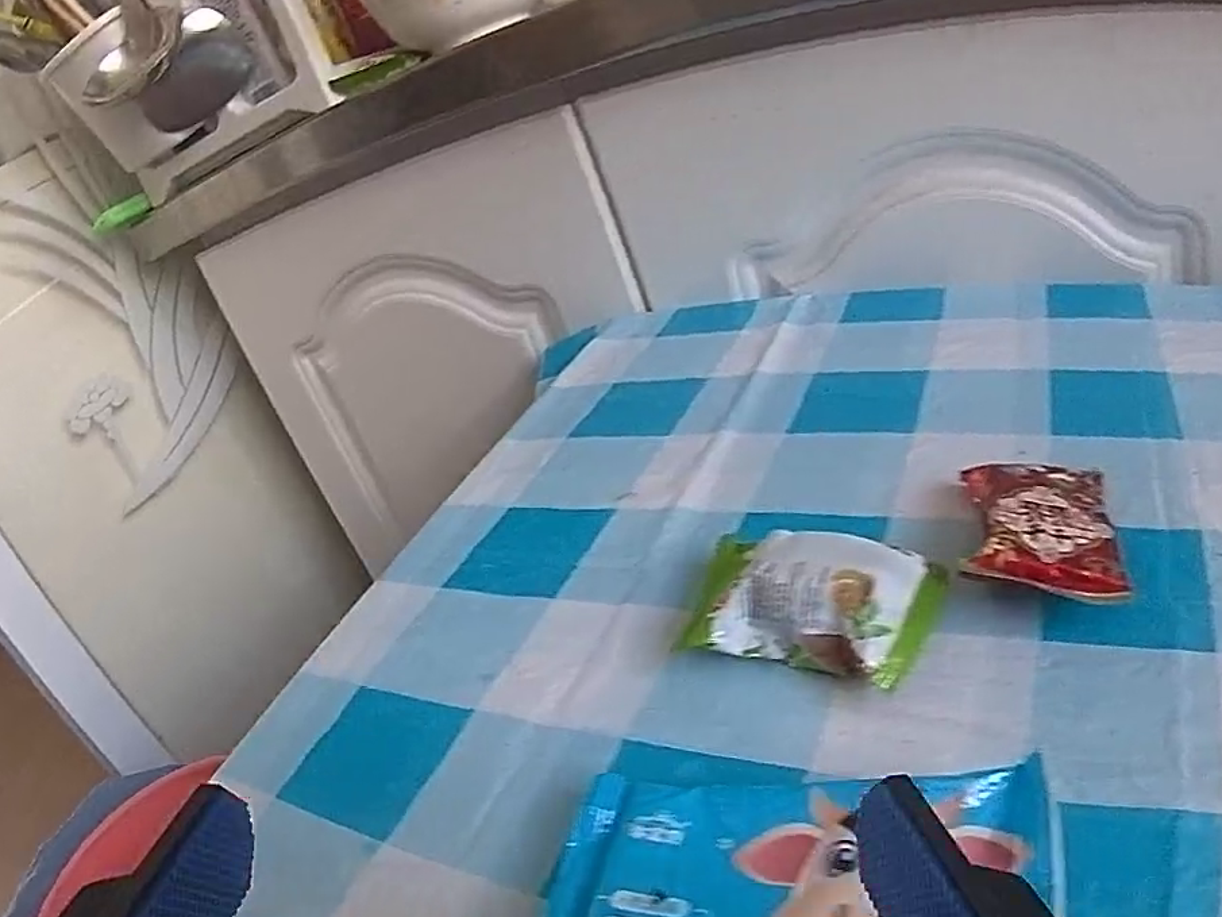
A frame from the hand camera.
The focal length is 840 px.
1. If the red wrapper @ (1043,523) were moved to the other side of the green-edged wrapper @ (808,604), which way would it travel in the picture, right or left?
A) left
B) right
A)
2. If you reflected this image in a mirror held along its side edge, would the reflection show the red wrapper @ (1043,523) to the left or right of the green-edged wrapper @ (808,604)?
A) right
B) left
B)
